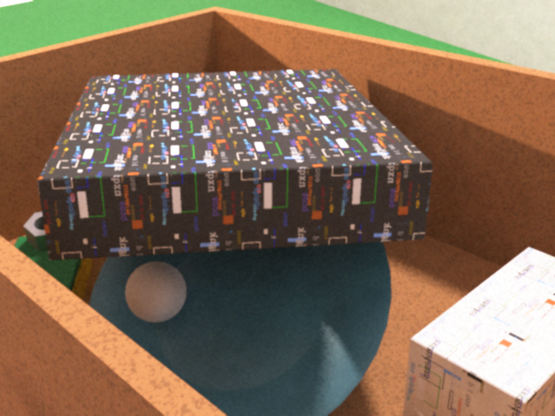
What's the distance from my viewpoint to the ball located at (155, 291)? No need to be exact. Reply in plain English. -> From the viewpoint of this photo, the ball located at (155, 291) is 17 inches away.
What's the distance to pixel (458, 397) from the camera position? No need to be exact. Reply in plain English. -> Pixel (458, 397) appears at a camera distance of 14 inches.
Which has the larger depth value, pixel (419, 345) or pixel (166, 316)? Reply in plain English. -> Out of pixel (419, 345) and pixel (166, 316), the one further from the camera is pixel (166, 316).
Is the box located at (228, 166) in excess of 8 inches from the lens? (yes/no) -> yes
